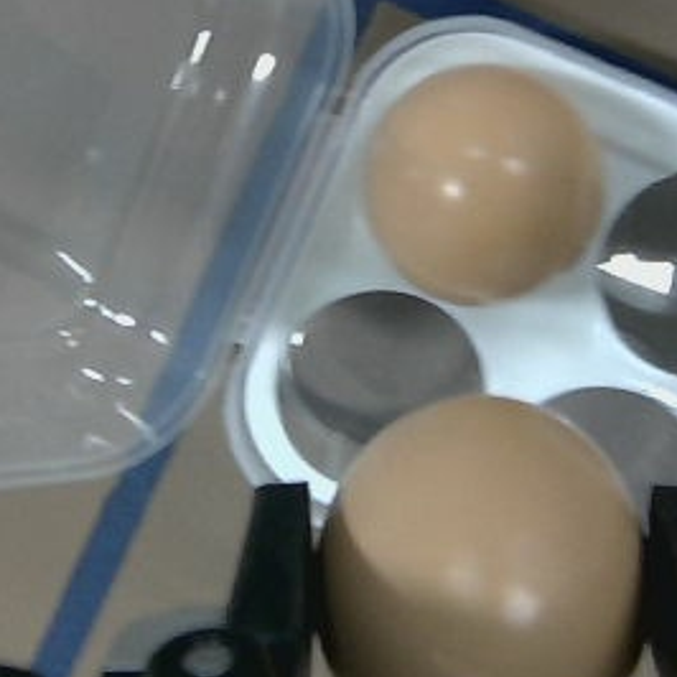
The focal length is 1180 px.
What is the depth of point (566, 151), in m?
0.217
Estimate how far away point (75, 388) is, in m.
0.272
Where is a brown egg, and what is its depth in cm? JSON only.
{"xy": [484, 525], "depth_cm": 13.2}
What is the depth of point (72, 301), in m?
0.270
